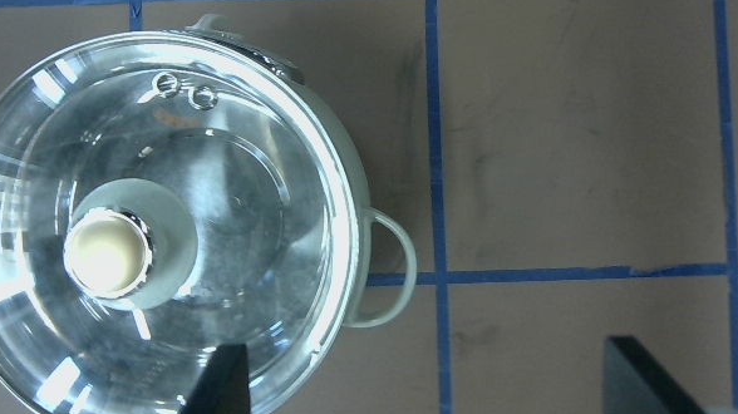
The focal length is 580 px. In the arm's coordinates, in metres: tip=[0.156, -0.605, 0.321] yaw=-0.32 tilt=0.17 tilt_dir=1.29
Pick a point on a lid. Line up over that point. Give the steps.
Lid: at (165, 211)
Spot straight below the gripper: (397, 236)
Offset right in the picture ≈ -0.125 m
Offset up in the picture ≈ 0.032 m
Picture right, in the arm's axes = (cos(yaw), sin(yaw)) = (cos(-0.32), sin(-0.32)) = (0.949, -0.315)
Picture up, in the arm's axes = (-sin(yaw), cos(yaw)) = (0.315, 0.949)
Move = offset right × picture right + offset up × picture up = -0.125 × (0.949, -0.315) + 0.032 × (0.315, 0.949) = (-0.109, 0.070) m
New position = tip + move = (0.156, -0.605) + (-0.109, 0.070) = (0.047, -0.535) m
Distance to move = √((-0.109)² + 0.070²) = 0.130 m
Already lined up (within 0.02 m)? 0.130 ≥ 0.02, so no
